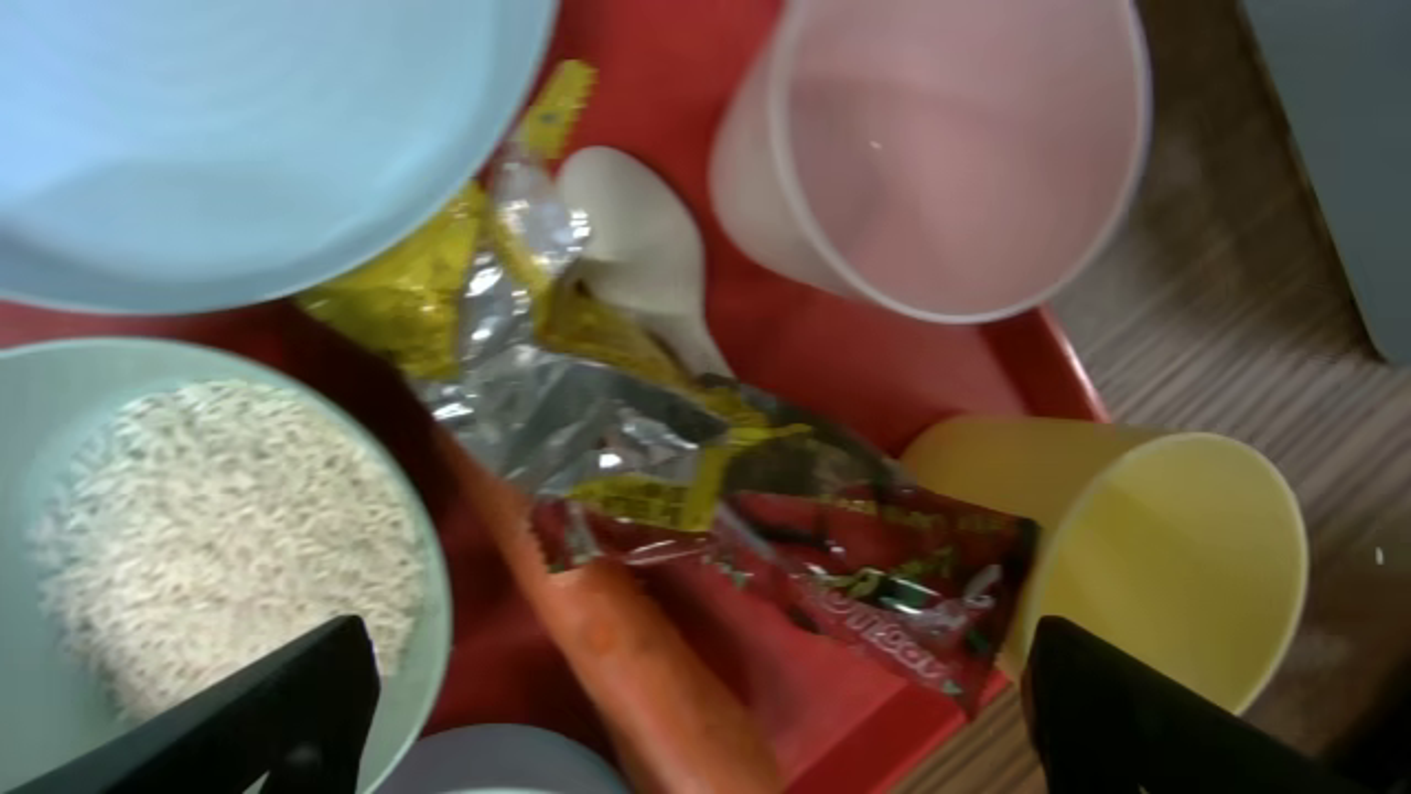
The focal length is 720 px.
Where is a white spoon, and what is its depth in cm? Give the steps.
Pixel: (644, 267)
Opposite edges: (612, 148), (667, 345)
Size in the image = sqrt((667 - 612)^2 + (345 - 148)^2) = 205 px
Actual size: about 5.5 cm
Depth = focal length * actual size / size in the image = 720 * 5.5 / 205 = 19.3 cm
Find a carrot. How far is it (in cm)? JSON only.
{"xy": [693, 748], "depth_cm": 18.8}
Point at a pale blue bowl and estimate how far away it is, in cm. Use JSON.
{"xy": [67, 378], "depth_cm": 14.6}
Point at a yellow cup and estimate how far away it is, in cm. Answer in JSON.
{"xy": [1162, 508], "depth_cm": 18.3}
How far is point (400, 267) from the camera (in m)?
0.165
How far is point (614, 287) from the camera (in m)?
0.194
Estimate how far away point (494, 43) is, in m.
0.177
